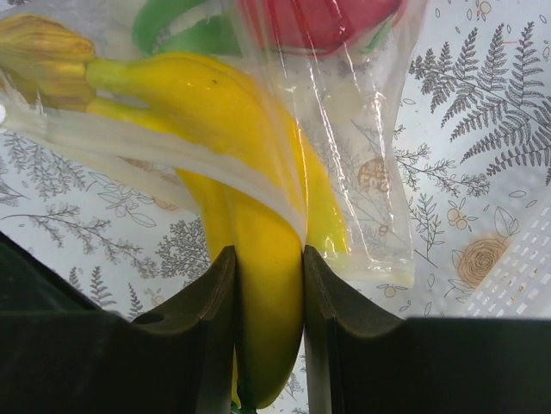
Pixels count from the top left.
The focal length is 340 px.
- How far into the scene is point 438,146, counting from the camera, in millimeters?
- The camera is 247 mm from point 438,146.
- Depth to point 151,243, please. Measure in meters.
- 0.268 m from the camera.
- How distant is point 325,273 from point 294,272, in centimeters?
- It comes to 2.4 cm.
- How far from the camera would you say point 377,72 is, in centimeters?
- The depth is 21.0 cm.
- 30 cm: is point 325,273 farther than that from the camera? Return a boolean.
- False
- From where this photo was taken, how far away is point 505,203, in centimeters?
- The depth is 25.4 cm.
